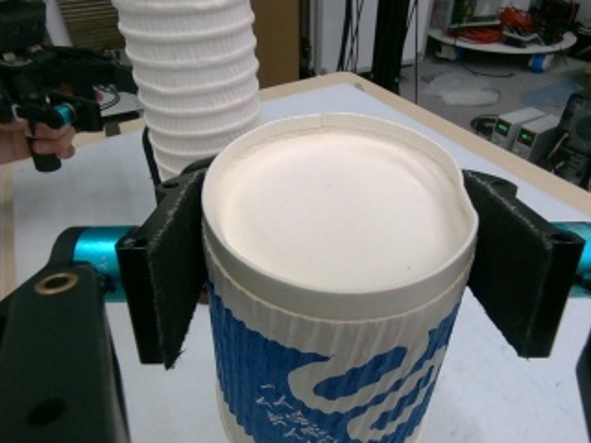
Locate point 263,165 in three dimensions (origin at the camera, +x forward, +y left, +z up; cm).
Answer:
(10.4, 0.8, 1.5)

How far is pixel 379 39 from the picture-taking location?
55.07 inches

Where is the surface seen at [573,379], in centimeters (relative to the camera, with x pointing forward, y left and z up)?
(26.5, -18.6, -10.6)

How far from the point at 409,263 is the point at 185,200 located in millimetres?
51

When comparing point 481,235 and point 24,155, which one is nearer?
point 481,235

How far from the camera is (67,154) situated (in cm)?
39.0

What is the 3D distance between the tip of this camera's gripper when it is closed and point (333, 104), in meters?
0.54

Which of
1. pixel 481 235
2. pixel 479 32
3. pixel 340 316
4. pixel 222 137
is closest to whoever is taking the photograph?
pixel 340 316

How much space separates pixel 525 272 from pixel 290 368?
0.167ft

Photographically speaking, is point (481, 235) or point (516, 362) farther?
point (516, 362)

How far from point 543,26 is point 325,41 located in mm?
1528

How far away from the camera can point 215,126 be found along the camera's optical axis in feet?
0.80

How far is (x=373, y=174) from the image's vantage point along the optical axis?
0.10m

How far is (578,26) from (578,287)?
11.291ft

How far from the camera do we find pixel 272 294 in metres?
0.07

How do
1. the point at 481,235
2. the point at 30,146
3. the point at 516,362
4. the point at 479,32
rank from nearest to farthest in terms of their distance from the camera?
the point at 481,235, the point at 516,362, the point at 30,146, the point at 479,32

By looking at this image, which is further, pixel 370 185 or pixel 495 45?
pixel 495 45

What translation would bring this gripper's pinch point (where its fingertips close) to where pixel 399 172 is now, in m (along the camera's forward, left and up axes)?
(-0.010, -0.017, 0.021)

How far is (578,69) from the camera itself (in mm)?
2547

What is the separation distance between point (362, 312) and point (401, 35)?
149.9 centimetres

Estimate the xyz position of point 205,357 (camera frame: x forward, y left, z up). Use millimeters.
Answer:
(285, 63, -96)

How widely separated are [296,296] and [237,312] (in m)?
0.02

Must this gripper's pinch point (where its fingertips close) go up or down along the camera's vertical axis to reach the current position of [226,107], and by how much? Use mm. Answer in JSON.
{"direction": "up", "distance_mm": 77}

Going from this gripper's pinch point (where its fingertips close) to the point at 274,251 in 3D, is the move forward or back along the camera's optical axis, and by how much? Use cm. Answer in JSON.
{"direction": "back", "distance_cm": 3.0}

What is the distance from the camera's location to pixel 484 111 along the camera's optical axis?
209.2 centimetres

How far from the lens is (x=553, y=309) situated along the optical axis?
0.250 feet

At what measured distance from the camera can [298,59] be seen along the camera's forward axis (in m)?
2.08
